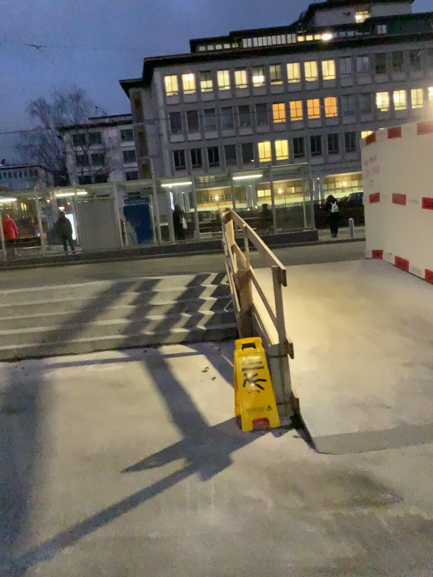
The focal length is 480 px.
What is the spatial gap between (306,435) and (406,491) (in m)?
0.78

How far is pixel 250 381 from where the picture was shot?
349cm

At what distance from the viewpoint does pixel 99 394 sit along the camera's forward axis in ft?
15.0

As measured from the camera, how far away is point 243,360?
11.7ft

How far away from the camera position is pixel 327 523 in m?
2.29

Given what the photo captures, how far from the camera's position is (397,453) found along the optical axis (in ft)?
9.34

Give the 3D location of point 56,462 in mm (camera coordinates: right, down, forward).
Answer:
(-1053, 1192, 3162)

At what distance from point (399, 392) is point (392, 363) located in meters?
0.54

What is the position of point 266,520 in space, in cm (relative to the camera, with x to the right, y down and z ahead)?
(25, 118, 236)

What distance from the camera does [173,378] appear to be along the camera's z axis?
4930 mm

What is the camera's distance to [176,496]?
2641 millimetres

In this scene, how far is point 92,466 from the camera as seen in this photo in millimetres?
3057

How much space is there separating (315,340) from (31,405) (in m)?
2.79

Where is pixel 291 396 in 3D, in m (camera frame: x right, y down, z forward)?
(0.54, 0.82, 3.42)

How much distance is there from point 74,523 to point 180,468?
27.7 inches

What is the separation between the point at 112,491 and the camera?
8.99 feet
